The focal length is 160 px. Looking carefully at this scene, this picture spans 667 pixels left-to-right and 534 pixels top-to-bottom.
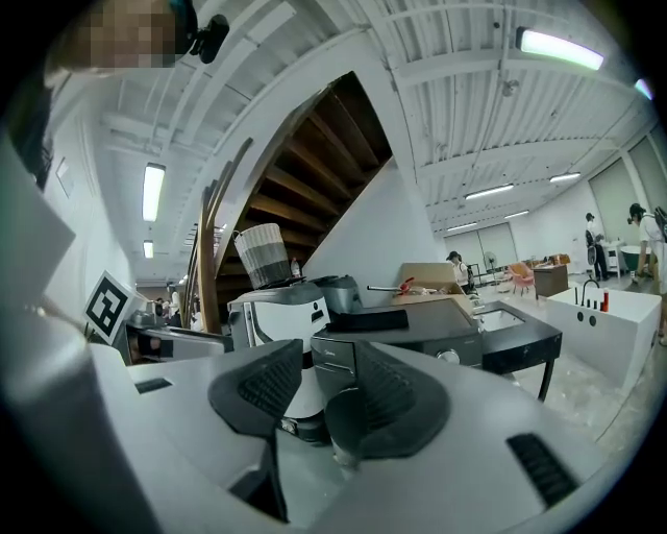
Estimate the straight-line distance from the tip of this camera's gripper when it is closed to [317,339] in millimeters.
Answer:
539

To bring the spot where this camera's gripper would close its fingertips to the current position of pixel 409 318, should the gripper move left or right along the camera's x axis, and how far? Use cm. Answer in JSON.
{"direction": "right", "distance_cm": 32.5}

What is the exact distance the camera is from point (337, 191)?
69.11 inches

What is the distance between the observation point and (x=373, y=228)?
6.313ft

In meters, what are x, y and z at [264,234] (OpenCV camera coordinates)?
(-0.494, -0.216, 1.047)

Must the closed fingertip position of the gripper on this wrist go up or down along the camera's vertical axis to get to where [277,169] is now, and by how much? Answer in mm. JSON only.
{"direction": "up", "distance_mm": 862}

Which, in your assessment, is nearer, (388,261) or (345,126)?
(345,126)

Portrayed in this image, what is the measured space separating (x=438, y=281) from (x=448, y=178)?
7.535 ft

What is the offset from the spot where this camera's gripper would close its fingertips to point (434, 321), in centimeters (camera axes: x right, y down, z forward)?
(37.3, 15.6, 39.6)

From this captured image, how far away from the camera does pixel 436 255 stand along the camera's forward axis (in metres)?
2.08

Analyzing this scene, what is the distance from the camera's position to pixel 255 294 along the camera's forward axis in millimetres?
959

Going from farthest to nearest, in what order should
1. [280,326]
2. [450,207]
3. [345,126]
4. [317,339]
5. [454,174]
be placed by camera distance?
1. [450,207]
2. [454,174]
3. [345,126]
4. [280,326]
5. [317,339]

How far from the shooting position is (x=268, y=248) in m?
1.06

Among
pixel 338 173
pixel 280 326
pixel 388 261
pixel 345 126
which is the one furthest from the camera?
pixel 388 261

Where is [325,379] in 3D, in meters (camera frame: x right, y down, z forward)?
(-0.035, 0.468, 0.562)

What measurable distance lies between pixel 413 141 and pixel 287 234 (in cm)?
178.3

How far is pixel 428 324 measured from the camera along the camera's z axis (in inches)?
19.11

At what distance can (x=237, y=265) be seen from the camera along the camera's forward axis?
1.65 meters

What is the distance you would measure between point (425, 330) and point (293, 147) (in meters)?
1.43

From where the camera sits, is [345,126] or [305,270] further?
[305,270]

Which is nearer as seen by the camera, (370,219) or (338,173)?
(338,173)

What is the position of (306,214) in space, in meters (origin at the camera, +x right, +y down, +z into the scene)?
(-0.324, -0.601, 1.809)

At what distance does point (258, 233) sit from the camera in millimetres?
1032

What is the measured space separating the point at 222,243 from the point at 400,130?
6.824ft

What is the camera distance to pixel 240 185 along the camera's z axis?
5.082 feet

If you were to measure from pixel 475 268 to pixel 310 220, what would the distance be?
20.295ft

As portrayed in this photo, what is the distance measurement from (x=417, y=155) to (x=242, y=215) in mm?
2121
